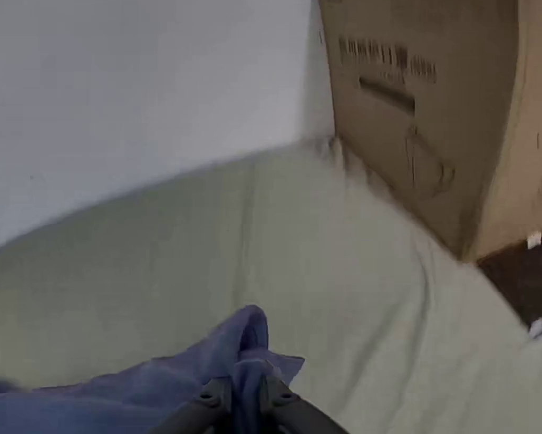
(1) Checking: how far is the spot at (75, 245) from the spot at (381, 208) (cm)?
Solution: 72.9 cm.
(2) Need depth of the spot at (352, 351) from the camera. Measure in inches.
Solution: 13.8 in.
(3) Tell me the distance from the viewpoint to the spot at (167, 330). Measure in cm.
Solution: 41.4 cm.
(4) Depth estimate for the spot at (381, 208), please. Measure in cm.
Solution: 57.7 cm.
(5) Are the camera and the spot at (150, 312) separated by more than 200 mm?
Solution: Yes.
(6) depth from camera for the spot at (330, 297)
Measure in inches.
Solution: 16.8 in.
